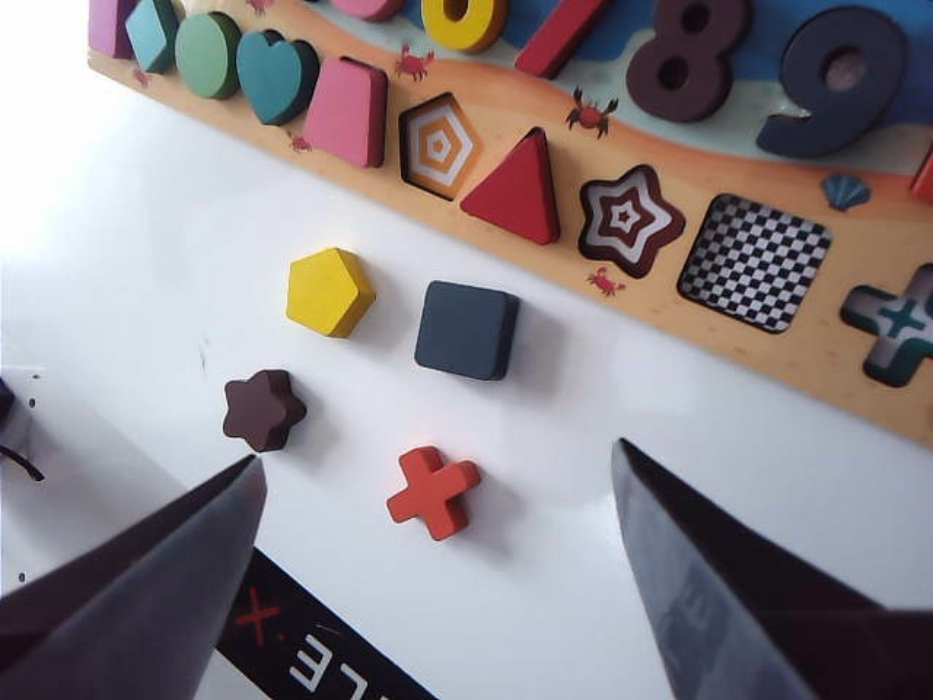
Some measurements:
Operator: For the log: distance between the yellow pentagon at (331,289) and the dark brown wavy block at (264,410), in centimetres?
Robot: about 5.9 centimetres
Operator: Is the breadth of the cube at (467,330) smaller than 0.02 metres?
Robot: no
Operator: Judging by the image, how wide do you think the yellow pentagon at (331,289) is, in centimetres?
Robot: about 3.7 centimetres
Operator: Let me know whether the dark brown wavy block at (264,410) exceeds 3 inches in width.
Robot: no
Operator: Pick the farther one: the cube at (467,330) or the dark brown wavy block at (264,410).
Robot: the dark brown wavy block
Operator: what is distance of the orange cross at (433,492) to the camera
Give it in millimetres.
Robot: about 245 millimetres
